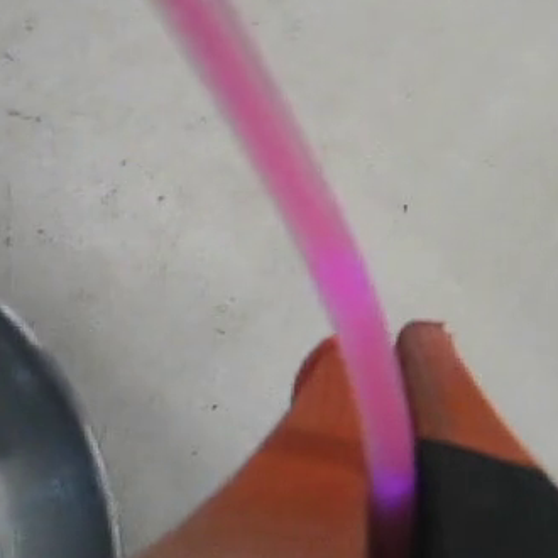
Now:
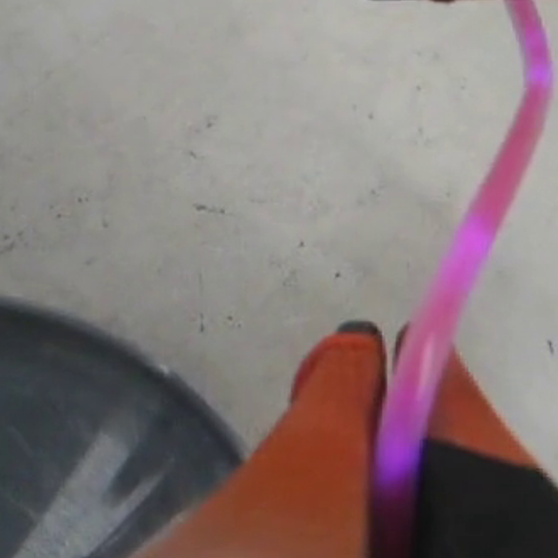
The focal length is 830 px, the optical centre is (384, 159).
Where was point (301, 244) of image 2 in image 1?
[123, 163]
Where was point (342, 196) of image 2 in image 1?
[169, 120]
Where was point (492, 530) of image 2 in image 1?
on the gripper
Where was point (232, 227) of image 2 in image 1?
[48, 138]
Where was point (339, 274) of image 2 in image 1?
[161, 197]
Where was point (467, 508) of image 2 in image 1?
on the gripper
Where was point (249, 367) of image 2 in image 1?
[58, 284]
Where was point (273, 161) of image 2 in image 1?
[97, 75]
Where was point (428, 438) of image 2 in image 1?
on the gripper
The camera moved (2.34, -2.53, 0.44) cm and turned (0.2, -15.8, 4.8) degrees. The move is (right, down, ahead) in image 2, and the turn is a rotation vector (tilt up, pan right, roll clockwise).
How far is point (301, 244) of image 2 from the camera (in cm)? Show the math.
In image 1: (123, 163)
Lens distortion: small
Without the rotation = (123, 163) rotated by (-0.2, 15.8, -4.8) degrees = (361, 177)
Disparity in y = 177 - 244 = -67 px
Pixels from centre = 177 - 159 = 18 px
Depth = (focal length * move down - pixels from centre * move ahead) / disparity = (830 * (-2.53) - 18 * 0.44) / (-67) = (-2099.9 - 7.92) / (-67) = -2107.82 / (-67) = 31.5 cm
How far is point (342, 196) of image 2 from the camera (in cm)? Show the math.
In image 1: (169, 120)
Lens distortion: small
Without the rotation = (169, 120) rotated by (-0.2, 15.8, -4.8) degrees = (400, 132)
Disparity in y = 132 - 196 = -64 px
Pixels from centre = 132 - 159 = -27 px
Depth = (focal length * move down - pixels from centre * move ahead) / disparity = (830 * (-2.53) - (-27) * 0.44) / (-64) = (-2099.9 - (-11.88)) / (-64) = -2088.02 / (-64) = 32.6 cm
